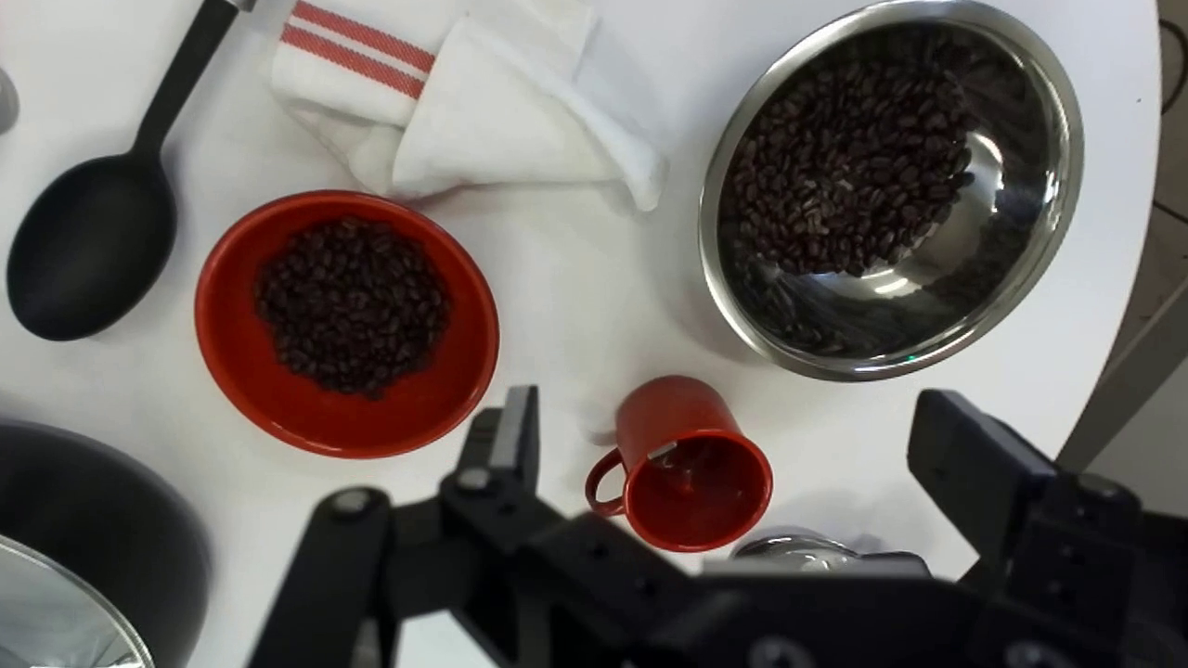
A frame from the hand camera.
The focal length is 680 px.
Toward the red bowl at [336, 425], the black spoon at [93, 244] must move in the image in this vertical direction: down.
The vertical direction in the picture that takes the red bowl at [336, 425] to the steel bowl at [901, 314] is up.
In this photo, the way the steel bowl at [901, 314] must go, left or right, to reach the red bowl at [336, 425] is left.
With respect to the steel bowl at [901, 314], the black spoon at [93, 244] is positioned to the left in the frame.
